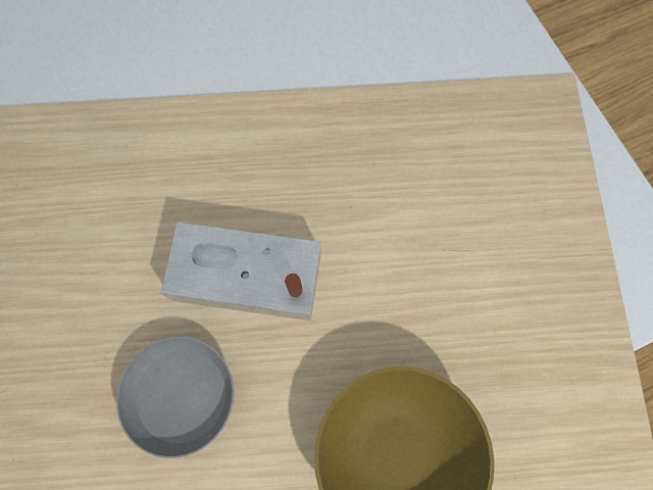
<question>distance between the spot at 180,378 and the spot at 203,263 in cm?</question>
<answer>9.5cm.</answer>
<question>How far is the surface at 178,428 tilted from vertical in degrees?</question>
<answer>90 deg.</answer>
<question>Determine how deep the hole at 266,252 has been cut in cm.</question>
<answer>0.4cm.</answer>
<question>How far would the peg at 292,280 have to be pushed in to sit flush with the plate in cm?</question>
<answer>3.6cm.</answer>
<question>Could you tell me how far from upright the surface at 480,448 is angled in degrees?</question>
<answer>18 deg.</answer>
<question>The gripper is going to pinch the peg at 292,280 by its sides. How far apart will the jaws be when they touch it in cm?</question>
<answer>1.2cm.</answer>
